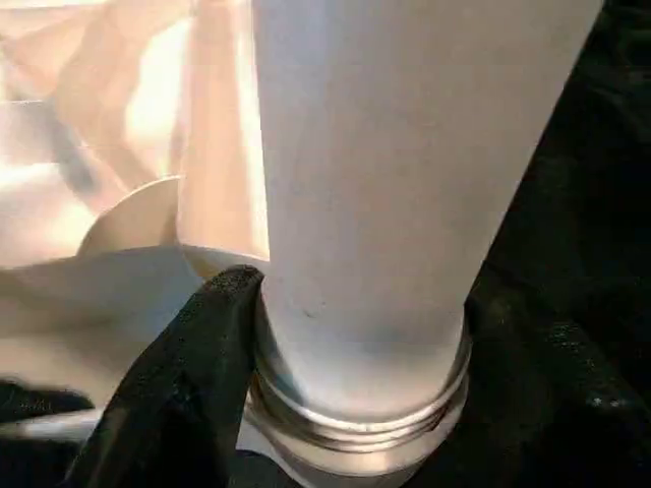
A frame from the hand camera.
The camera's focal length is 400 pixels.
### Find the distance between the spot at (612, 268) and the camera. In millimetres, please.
approx. 231 millimetres

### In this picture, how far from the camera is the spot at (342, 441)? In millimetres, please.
approx. 89 millimetres

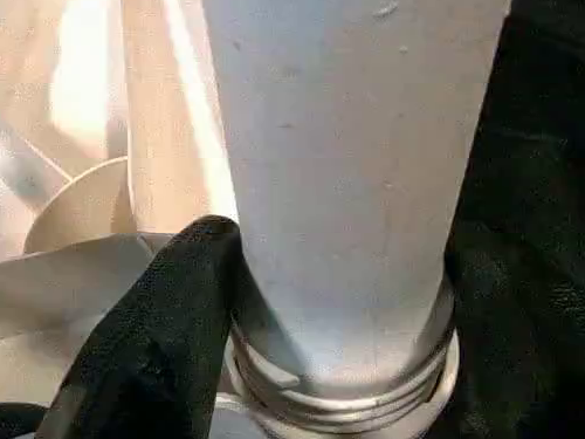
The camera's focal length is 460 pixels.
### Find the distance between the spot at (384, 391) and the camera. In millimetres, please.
approx. 95 millimetres

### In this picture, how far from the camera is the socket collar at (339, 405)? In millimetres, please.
approx. 96 millimetres

